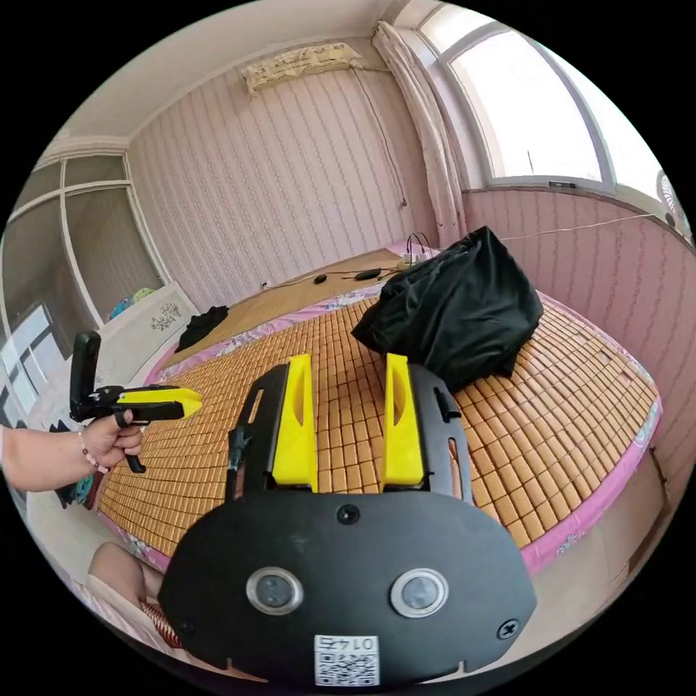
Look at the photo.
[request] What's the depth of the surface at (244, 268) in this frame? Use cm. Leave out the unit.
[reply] 179.5
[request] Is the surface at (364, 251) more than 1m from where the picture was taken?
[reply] Yes
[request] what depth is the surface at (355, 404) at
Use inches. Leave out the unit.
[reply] 19.4
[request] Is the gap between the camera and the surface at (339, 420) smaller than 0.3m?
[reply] No
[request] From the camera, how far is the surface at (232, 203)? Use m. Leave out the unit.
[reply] 1.404
